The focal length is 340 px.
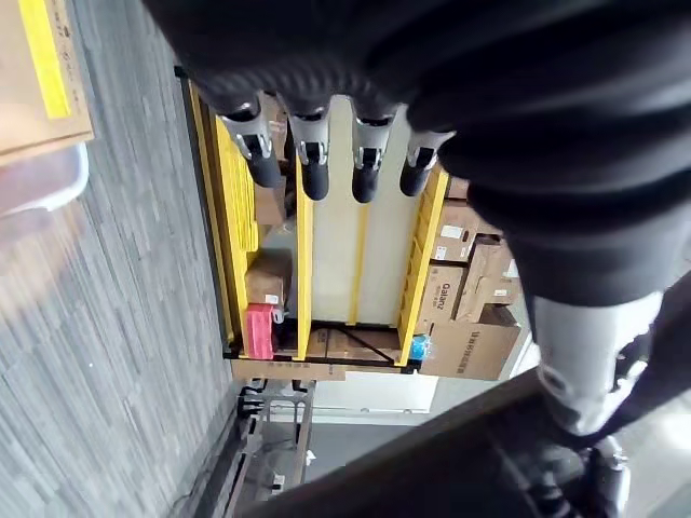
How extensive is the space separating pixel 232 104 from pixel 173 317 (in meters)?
1.60

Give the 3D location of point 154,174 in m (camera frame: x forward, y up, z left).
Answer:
(1.282, 0.399, 0.757)

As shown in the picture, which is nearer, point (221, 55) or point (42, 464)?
point (221, 55)

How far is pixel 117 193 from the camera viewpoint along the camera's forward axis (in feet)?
3.54

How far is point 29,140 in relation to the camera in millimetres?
373

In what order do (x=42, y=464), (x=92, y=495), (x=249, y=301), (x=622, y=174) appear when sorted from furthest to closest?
(x=249, y=301) → (x=92, y=495) → (x=42, y=464) → (x=622, y=174)

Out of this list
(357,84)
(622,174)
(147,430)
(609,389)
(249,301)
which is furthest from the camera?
(249,301)

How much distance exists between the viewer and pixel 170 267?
145.0 centimetres

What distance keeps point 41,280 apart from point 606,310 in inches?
43.97

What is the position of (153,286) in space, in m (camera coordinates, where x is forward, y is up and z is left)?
(1.334, -0.031, 0.792)

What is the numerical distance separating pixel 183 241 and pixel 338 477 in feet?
5.20

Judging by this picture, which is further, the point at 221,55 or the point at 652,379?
the point at 652,379

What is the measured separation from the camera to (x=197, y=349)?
5.882ft

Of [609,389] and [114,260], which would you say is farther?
[114,260]

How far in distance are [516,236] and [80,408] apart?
130.2 centimetres

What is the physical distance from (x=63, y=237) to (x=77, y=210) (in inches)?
3.46

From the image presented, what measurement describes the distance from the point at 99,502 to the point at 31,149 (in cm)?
123.7

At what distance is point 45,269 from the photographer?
840 millimetres

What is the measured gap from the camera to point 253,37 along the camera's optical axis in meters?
0.09

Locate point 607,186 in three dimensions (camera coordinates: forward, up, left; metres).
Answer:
(0.063, 0.017, -0.048)

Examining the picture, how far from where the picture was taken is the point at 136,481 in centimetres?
131.2

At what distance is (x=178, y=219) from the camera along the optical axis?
1495 mm

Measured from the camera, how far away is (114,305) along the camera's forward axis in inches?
43.90
